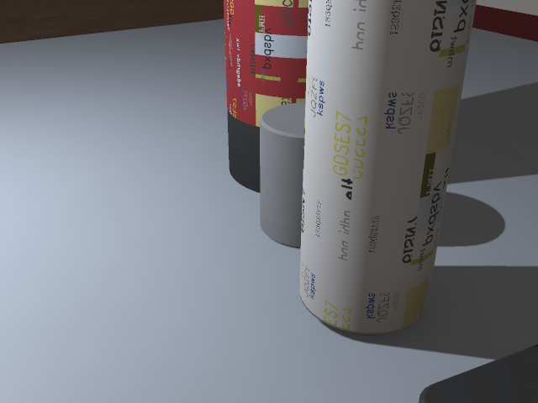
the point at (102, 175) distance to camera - 14.0 in
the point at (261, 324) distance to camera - 9.2 in
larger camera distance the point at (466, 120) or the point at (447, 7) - The point at (466, 120)
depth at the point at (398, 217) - 7.8 in
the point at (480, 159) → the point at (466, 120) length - 2.9 in
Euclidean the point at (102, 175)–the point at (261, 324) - 6.7 in
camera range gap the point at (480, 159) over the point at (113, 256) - 4.1 in
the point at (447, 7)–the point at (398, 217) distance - 2.7 in
